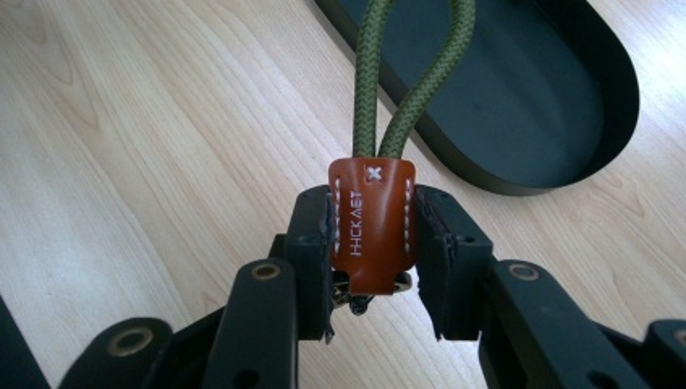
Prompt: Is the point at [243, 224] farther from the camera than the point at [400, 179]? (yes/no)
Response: yes

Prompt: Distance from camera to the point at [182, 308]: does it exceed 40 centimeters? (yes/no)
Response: no

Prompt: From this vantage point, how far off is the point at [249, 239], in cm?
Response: 23.4 centimeters

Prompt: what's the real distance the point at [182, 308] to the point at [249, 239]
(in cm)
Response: 6.0 centimeters

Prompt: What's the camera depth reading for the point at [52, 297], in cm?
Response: 21.9 centimeters

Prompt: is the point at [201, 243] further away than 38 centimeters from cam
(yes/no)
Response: no

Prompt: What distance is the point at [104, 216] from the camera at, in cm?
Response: 23.1 centimeters

